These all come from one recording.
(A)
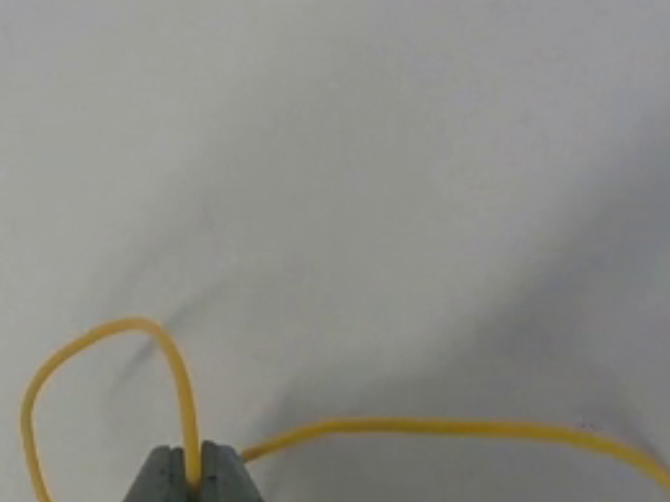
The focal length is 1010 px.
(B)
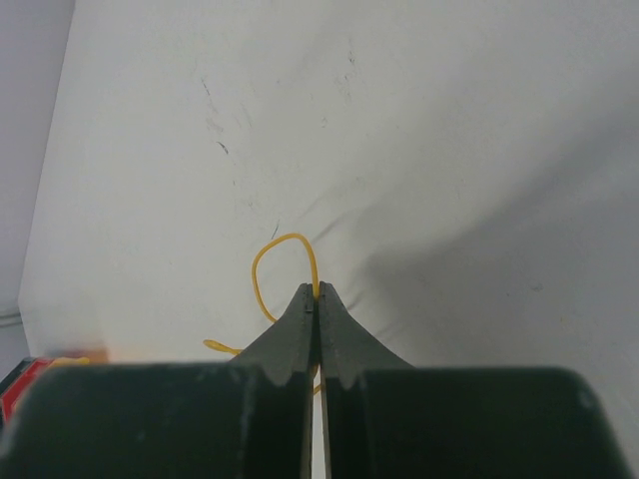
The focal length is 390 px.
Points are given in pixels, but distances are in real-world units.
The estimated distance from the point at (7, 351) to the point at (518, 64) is 42in.
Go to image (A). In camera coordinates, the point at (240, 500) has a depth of 5in.
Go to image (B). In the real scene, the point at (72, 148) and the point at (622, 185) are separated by 20in, point to point.
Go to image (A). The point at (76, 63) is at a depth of 8in.
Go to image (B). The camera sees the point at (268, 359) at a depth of 3in.
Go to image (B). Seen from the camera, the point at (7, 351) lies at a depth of 33in.
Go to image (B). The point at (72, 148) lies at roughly 18in from the camera.
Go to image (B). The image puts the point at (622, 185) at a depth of 4in.
